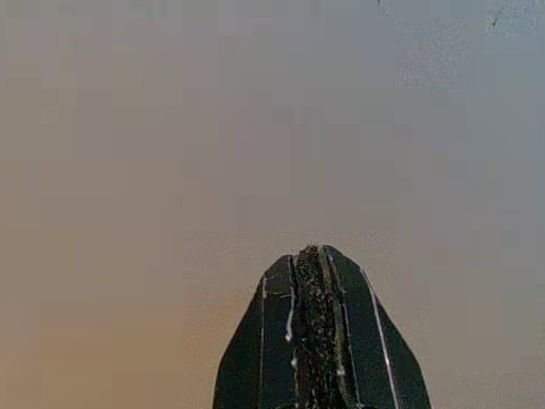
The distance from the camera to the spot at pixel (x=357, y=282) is 87 millimeters.
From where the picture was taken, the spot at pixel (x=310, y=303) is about 81 millimeters away.
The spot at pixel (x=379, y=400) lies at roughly 64 millimeters from the camera.
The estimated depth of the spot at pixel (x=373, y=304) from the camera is 82 millimeters.
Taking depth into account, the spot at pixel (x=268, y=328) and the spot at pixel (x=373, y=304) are 20 millimeters apart.
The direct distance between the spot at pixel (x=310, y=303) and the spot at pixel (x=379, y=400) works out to 22 millimeters.
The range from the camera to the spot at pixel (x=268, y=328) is 77 millimeters.
